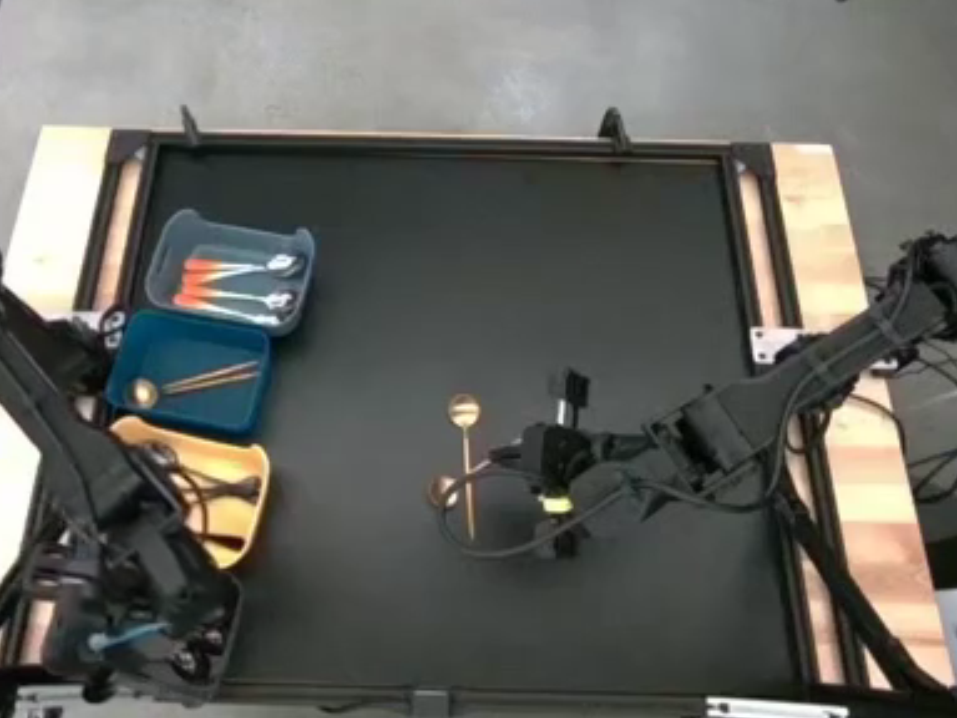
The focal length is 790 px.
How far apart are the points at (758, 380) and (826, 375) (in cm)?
5.2
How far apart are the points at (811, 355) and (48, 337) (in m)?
0.757
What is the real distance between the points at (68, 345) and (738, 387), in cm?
70.2
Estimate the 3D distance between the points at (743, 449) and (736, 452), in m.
0.006
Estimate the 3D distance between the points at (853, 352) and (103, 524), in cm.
63.0
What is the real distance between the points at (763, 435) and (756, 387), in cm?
3.9
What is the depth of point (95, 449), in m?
0.650
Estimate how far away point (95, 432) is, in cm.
65.4
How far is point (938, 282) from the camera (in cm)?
68.5
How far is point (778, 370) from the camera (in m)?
0.663
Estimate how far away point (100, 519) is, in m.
0.647
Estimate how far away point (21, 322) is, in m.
0.812
